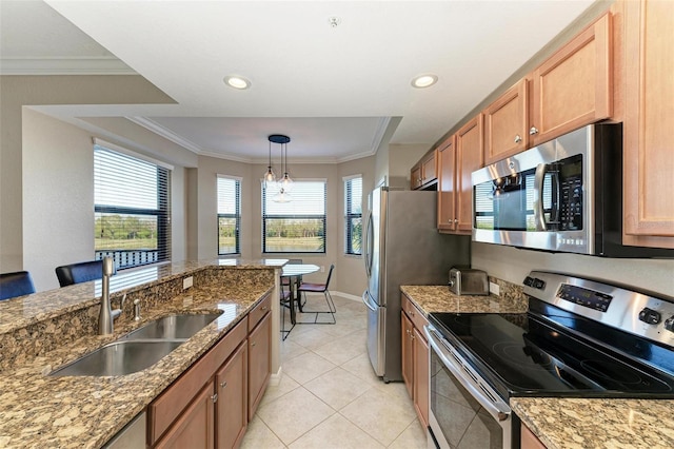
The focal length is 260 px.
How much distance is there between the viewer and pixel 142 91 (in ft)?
7.32

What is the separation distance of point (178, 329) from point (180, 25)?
171 centimetres

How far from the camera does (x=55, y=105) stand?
2.29m

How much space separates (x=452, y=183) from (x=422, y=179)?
2.50 ft

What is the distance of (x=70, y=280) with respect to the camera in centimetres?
215

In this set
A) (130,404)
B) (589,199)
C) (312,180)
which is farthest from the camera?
(312,180)

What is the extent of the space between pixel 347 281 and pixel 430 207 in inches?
123

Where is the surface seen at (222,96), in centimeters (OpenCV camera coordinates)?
(-88, -99, 204)

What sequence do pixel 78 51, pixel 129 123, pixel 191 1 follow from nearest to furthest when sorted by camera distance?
1. pixel 191 1
2. pixel 78 51
3. pixel 129 123

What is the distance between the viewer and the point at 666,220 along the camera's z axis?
2.46 feet

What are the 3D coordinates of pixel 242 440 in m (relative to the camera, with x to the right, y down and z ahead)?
(-0.62, 1.41, 1.73)

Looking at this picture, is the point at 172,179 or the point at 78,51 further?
the point at 172,179

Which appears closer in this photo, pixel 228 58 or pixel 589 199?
pixel 589 199

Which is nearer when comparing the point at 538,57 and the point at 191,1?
the point at 191,1

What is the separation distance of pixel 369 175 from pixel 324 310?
2.49 metres

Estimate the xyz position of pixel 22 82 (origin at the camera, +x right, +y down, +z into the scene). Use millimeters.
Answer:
(-2687, -1211, 2258)

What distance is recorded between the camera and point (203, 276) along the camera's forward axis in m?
2.37

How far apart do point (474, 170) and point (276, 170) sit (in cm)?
429

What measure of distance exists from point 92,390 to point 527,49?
8.16 feet

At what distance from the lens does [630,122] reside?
848 millimetres

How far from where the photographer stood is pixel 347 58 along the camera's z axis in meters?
1.57

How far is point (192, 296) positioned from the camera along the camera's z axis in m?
2.02

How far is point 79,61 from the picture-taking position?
2188 millimetres
